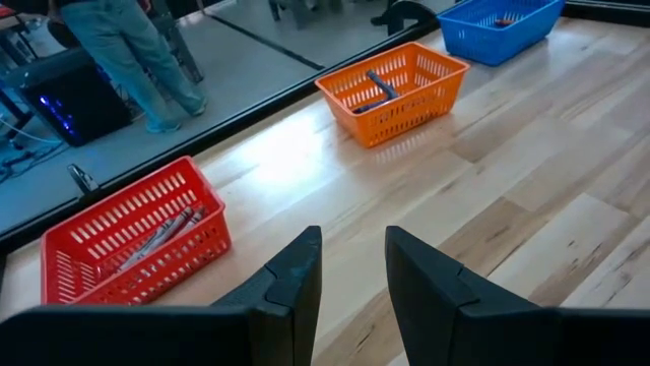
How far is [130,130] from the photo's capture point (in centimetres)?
256.0

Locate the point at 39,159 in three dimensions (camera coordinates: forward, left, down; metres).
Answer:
(2.497, 2.210, -0.205)

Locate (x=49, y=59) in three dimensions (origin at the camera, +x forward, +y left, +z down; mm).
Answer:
(2314, 1975, -898)

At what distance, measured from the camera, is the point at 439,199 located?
0.316m

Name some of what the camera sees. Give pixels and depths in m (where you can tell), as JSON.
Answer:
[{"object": "red basket", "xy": [133, 244], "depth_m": 0.349}, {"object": "orange basket", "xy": [391, 90]}]

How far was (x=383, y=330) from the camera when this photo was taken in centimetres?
23.9

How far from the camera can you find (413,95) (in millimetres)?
360

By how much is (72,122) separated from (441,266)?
306.9 centimetres

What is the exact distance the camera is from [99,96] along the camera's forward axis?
2.429 m

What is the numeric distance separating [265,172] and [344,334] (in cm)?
22.1

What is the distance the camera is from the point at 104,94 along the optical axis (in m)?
2.443

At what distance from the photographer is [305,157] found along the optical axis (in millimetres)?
407

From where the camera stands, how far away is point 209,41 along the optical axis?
380.1cm

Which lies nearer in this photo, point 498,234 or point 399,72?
point 498,234

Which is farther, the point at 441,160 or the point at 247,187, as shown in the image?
the point at 247,187

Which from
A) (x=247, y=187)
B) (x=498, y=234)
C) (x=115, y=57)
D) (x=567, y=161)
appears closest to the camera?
(x=498, y=234)

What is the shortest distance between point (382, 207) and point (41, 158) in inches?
123.87

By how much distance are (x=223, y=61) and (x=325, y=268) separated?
3368 mm
